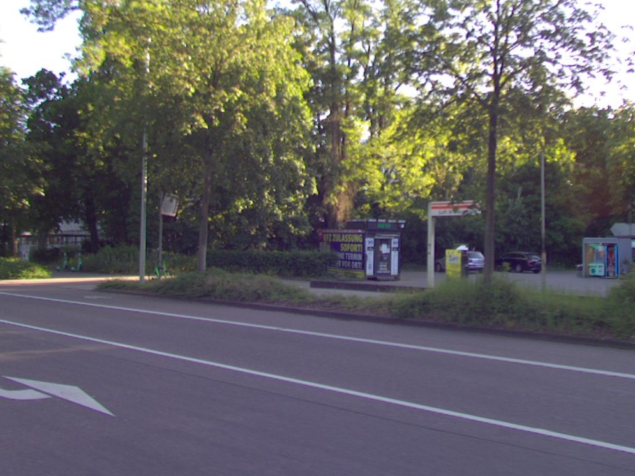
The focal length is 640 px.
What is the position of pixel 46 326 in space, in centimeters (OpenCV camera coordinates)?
(-506, 161, 1219)

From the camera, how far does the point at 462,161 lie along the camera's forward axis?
15829 millimetres

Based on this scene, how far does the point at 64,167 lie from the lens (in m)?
40.5

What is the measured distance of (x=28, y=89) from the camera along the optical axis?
4172 cm

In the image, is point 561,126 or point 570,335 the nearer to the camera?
point 570,335

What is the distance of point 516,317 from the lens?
1243 centimetres

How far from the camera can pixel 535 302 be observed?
12.5 m

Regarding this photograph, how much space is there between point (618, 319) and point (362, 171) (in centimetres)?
3409

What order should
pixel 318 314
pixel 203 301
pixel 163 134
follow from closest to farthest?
pixel 318 314
pixel 203 301
pixel 163 134

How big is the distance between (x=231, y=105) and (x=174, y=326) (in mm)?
7952

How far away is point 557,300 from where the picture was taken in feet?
40.8

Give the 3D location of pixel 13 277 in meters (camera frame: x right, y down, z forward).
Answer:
(-13.95, 1.75, 29.89)

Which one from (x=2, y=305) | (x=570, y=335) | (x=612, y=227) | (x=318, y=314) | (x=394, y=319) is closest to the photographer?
(x=570, y=335)

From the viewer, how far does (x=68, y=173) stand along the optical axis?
1535 inches

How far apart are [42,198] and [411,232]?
23.9 metres

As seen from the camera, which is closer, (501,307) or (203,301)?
(501,307)

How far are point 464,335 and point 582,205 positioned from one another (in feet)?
140

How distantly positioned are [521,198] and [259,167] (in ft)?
118

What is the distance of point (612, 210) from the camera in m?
58.0

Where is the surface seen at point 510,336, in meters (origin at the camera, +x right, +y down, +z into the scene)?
(3.73, 1.85, 12.16)

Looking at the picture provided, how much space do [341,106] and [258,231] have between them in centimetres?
1799

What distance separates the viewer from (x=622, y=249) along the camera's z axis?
116ft

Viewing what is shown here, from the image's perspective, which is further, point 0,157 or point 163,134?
point 0,157
